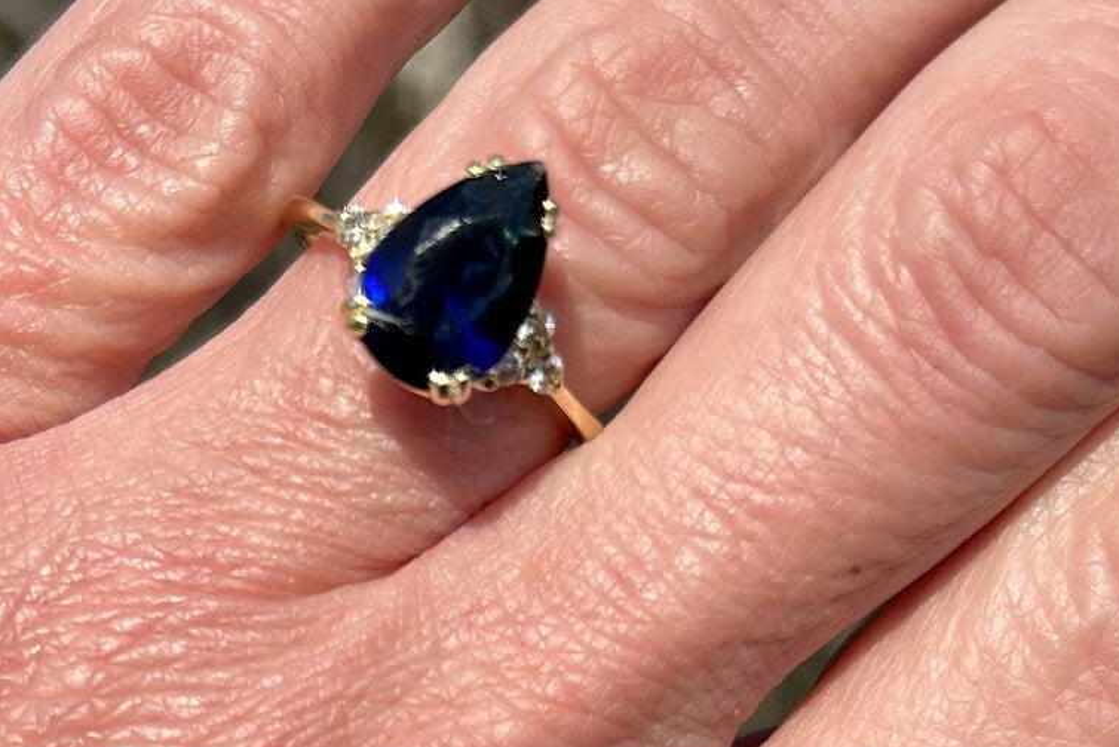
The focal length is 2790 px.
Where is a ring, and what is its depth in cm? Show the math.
Position in the image: (456, 287)
Edge pixels: (296, 198), (601, 425)
Apparent span = √((601 − 296)² + (425 − 198)²) = 380 px
True span ≈ 1.9 cm
Depth = focal length × true span / apparent span = 2790 × 1.9 / 380 = 13.9 cm
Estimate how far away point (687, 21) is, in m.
0.147
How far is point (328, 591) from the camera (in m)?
0.146
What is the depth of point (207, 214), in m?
0.152
